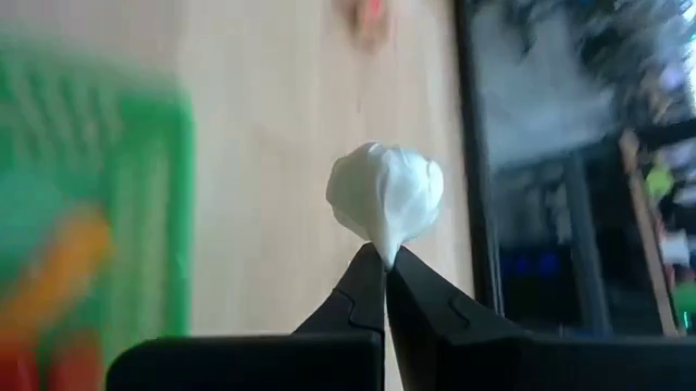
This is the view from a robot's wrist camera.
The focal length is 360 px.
**Question:** Please work out how wide the white bulb is. Reply in plain English.
**Answer:** Roughly 31 mm.

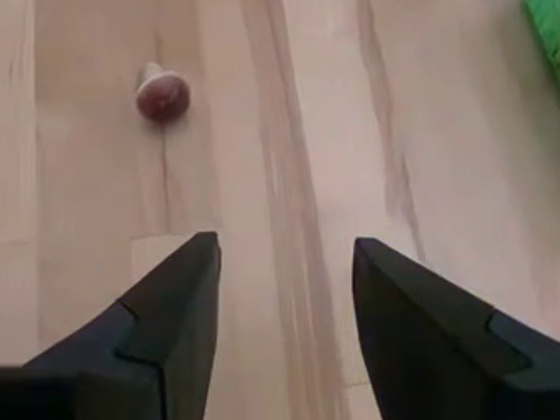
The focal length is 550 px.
**Question:** Please work out how wide the red-capped toy mushroom is. Reply in plain English.
**Answer:** Roughly 27 mm.

